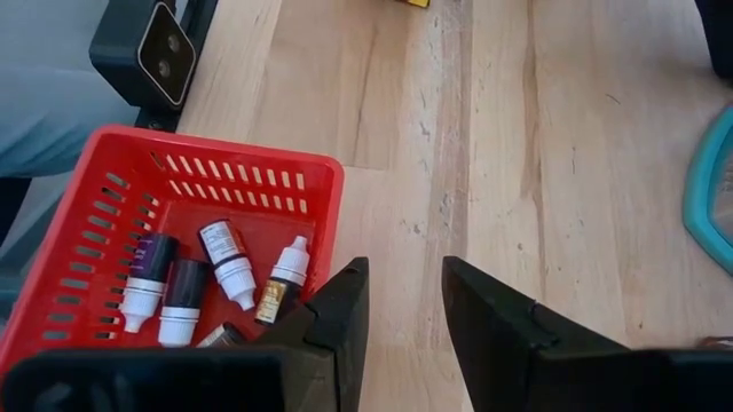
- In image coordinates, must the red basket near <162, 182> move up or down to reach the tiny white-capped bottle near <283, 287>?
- Down
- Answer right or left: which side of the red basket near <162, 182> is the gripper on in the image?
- Right
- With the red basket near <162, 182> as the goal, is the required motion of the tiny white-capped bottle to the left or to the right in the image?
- Left
